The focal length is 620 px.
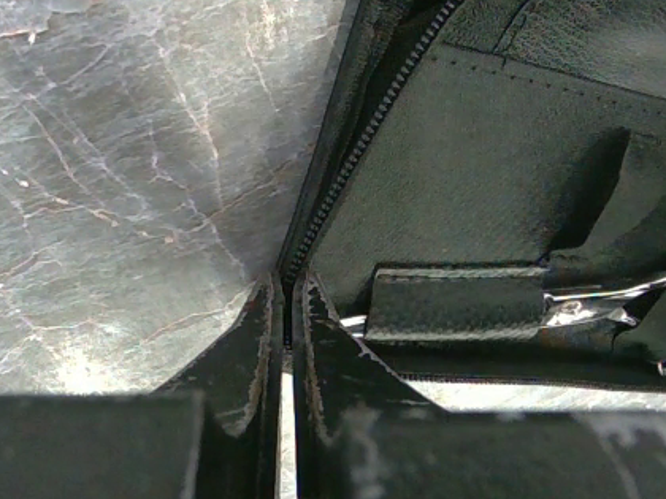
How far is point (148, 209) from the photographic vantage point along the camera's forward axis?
0.431ft

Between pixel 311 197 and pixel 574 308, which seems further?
pixel 574 308

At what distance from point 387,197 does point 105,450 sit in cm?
12.1

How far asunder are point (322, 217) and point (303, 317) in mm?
34

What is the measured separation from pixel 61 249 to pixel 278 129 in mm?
53

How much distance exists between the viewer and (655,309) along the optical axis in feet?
0.653

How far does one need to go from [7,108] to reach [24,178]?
0.014 meters

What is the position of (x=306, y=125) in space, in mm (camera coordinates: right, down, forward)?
(-6, -27, 135)

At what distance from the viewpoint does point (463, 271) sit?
170 mm

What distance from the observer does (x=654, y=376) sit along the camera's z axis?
21.9cm

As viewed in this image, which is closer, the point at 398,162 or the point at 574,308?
the point at 398,162

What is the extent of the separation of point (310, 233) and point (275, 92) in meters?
0.034

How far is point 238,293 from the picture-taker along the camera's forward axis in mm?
152

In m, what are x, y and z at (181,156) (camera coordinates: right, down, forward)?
(-0.032, -0.020, 0.128)

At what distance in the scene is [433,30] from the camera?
125 millimetres

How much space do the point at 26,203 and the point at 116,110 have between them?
0.087ft

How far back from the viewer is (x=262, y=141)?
13.3 centimetres

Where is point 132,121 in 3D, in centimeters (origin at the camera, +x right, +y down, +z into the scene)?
(-4.0, -2.5, 12.0)

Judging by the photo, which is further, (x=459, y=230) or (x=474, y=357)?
(x=474, y=357)

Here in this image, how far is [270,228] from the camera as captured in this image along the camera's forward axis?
0.478ft

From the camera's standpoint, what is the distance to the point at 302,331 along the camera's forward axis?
0.108 meters
